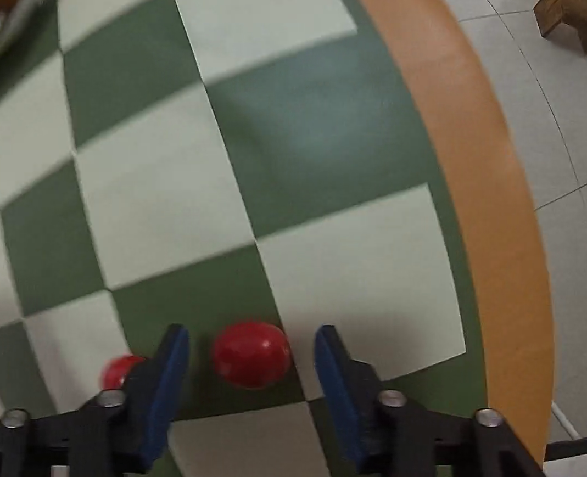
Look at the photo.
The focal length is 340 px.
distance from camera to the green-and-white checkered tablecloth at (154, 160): 5.7 inches.
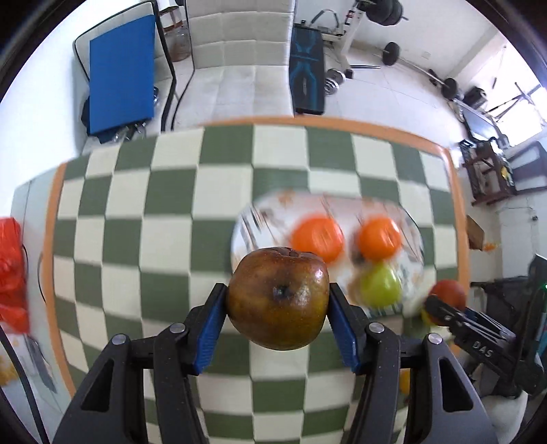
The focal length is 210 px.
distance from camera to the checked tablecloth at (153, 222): 10.3 inches.
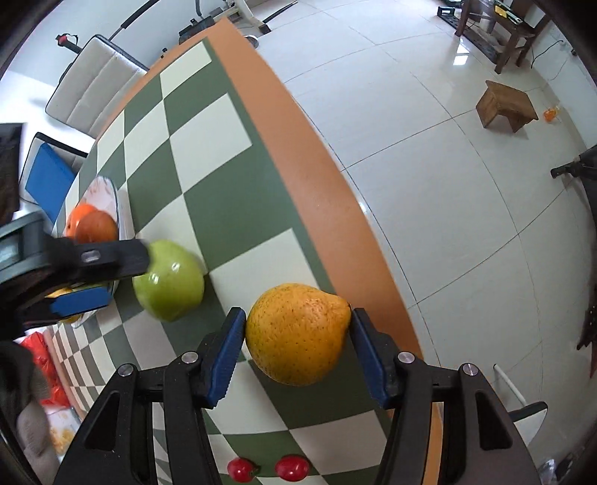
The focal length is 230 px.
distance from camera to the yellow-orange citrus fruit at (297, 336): 3.4 inches.
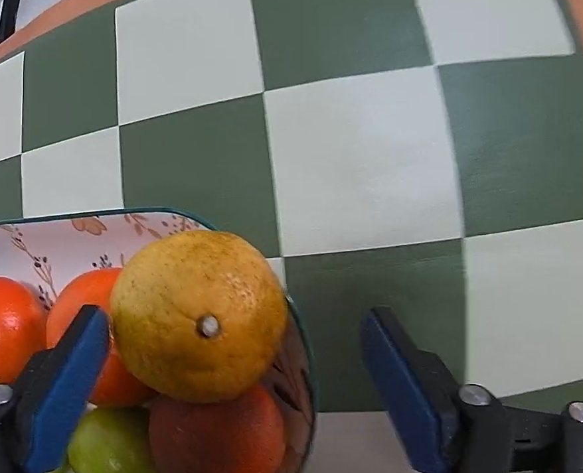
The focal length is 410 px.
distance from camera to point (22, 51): 8.4 inches.
